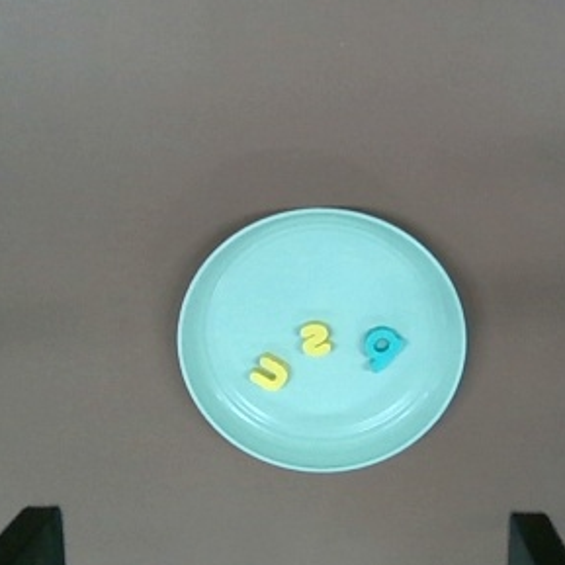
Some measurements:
Grasp planning: width of the blue plate? Tell me briefly.
Answer: I'd say 19.8 cm.
How far away from the viewer does the blue plate sit? Tell me briefly.
Answer: 55.3 cm.
